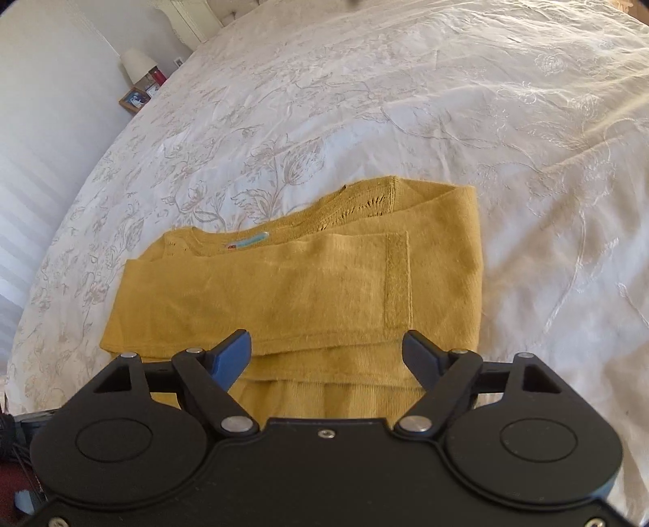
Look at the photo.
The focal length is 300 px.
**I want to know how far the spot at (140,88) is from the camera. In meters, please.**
approximately 1.443 m

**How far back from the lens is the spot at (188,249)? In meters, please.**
approximately 0.348 m

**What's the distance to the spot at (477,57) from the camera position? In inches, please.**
approximately 12.4 in

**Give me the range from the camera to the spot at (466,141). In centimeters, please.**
approximately 25.3 cm

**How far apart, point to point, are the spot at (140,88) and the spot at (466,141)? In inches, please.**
approximately 82.5 in

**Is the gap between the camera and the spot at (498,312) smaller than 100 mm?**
no

